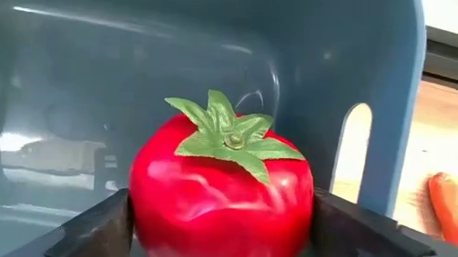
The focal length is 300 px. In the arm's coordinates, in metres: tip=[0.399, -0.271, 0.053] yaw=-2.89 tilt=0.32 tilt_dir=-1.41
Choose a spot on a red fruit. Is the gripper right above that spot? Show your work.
Red fruit: pixel (218, 204)
Spot straight below the gripper: (225, 200)
Gap right in the image ≈ -0.005 m
Gap up in the image ≈ 0.003 m
Image right, in the arm's axes = (cos(yaw), sin(yaw)) = (cos(-2.89), sin(-2.89)) = (-0.969, -0.249)
Image up, in the arm's axes = (-sin(yaw), cos(yaw)) = (0.249, -0.969)
Move = gap right × image right + gap up × image up = -0.005 × (-0.969, -0.249) + 0.003 × (0.249, -0.969) = (0.006, -0.002) m
Target = tip + move = (0.399, -0.271) + (0.006, -0.002) = (0.405, -0.273) m
Length of the move = √(0.006² + (-0.002)²) = 0.006 m
Lined up (within 0.02 m)? 0.006 < 0.02, so yes
